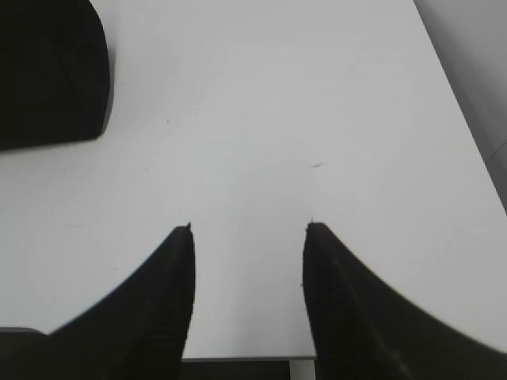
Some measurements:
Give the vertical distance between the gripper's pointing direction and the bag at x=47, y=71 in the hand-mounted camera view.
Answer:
up by 1.4 cm
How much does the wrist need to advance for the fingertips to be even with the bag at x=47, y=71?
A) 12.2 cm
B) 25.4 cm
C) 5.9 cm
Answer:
B)
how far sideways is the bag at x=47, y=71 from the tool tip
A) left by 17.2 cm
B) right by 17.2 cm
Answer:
A)
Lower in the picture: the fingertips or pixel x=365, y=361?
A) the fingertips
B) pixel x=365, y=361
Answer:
B)
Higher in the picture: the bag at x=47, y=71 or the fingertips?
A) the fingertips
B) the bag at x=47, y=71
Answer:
B)
